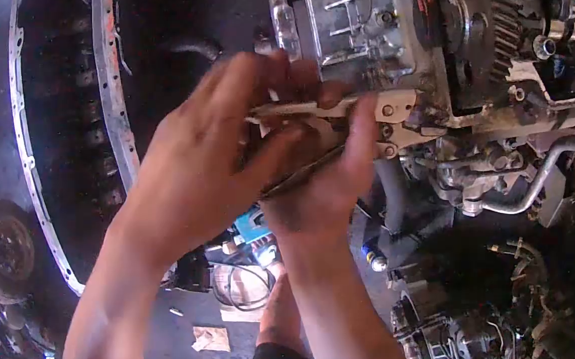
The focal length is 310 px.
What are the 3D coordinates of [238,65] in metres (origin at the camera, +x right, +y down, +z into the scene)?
(-0.032, -0.069, 0.179)

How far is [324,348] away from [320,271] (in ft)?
0.32

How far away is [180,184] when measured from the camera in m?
0.17

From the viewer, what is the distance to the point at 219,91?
0.18 m

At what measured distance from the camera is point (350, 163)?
0.710ft

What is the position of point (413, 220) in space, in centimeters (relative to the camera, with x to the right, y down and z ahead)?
(49.0, 16.4, 113.7)

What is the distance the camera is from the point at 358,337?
25.7 cm

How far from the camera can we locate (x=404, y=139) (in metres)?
0.23

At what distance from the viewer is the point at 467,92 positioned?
0.22m

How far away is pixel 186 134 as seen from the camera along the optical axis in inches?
6.86

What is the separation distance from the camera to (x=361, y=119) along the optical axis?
0.21 metres

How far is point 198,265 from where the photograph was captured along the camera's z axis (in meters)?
0.63

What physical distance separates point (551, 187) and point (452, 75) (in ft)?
1.72

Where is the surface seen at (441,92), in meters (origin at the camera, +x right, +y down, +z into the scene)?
(0.125, -0.073, 0.224)
